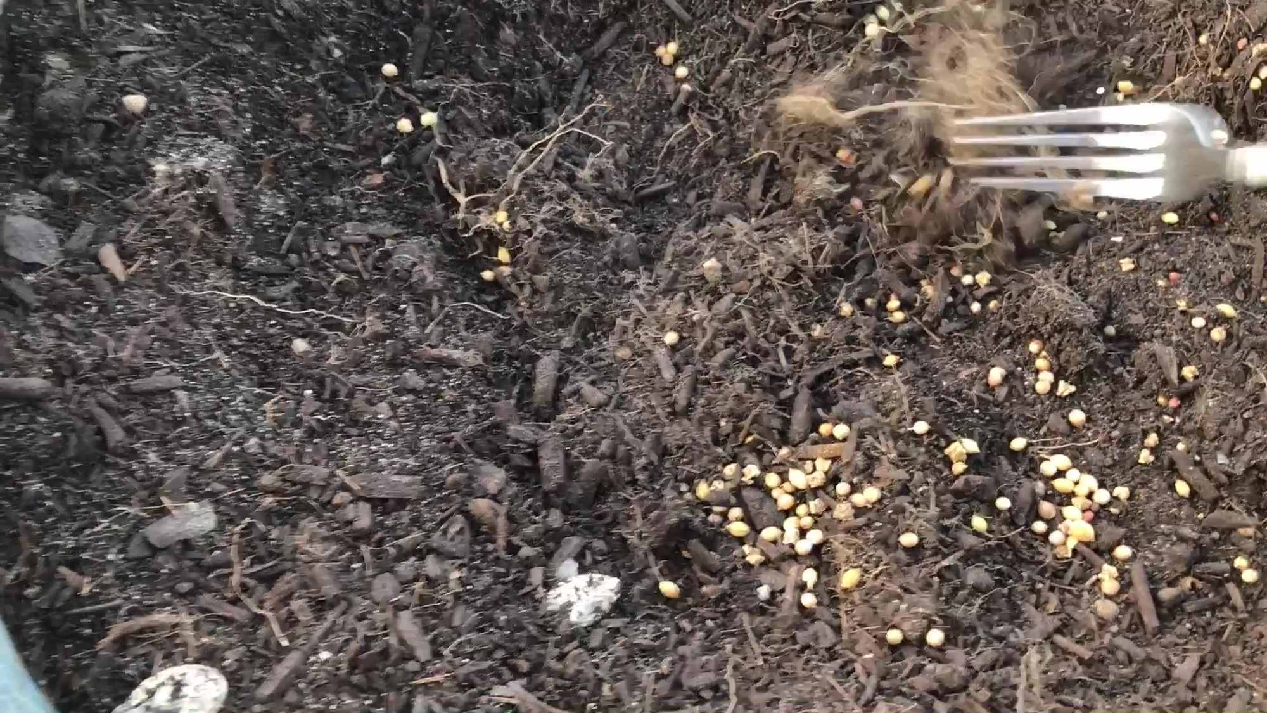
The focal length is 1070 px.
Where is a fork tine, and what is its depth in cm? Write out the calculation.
Position in the image: (1078, 117)
Edges: (954, 122), (1172, 112)
Span in pixels = sqrt((1172 - 954)**2 + (122 - 112)**2) = 218 px
True span ~ 5.0 cm
Distance from the camera = focal length * true span / span in pixels = 1070 * 5.0 / 218 = 24.5 cm
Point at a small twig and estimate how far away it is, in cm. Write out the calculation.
Position in the image: (262, 303)
Edges: (172, 288), (355, 321)
Span in pixels = sqrt((355 - 172)**2 + (321 - 288)**2) = 186 px
True span ~ 4.2 cm
Distance from the camera = focal length * true span / span in pixels = 1070 * 4.2 / 186 = 24.2 cm
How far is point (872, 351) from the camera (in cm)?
26.8
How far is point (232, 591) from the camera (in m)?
0.221
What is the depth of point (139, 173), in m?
0.244
